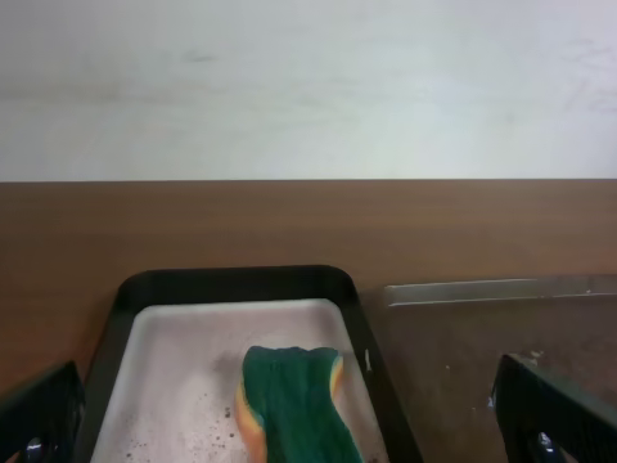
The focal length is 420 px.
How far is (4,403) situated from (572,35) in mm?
742

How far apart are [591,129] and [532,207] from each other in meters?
0.199

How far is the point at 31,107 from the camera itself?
53.6cm

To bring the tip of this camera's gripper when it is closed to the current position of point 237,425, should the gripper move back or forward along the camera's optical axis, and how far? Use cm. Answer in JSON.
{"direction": "forward", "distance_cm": 16.5}

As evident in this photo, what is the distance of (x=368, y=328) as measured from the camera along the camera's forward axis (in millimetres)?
306

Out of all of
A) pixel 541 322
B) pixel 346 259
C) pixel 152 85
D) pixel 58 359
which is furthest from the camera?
pixel 152 85

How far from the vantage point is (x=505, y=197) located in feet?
2.042

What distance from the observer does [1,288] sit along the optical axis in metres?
0.370

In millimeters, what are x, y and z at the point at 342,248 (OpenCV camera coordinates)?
(38, 19, 472)

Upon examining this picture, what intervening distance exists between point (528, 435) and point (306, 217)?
1.479 ft

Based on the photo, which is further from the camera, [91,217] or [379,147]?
[379,147]

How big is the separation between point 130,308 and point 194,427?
0.125 m

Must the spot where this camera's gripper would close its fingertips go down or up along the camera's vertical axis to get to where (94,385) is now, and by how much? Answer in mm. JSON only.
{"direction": "down", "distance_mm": 66}

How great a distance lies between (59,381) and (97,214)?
0.473 m

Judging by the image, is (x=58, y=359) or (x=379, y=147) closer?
(x=58, y=359)

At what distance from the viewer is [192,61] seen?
54.1 cm

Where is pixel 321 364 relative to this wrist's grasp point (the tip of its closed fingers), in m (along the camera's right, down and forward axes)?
(0.013, 0.053, 0.176)

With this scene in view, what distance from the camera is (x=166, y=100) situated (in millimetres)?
559

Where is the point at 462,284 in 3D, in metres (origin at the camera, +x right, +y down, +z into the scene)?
(0.145, 0.050, 0.400)

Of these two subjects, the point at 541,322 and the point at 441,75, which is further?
the point at 441,75

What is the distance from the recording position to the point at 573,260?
18.90 inches

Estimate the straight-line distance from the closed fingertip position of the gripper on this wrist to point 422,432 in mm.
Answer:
217

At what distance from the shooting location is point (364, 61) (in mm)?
573

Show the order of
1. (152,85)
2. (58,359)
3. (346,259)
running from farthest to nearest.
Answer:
(152,85) > (346,259) > (58,359)

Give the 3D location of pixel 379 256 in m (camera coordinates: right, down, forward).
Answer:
(0.077, 0.027, 0.460)

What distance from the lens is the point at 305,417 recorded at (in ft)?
0.785

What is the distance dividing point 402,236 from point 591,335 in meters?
0.208
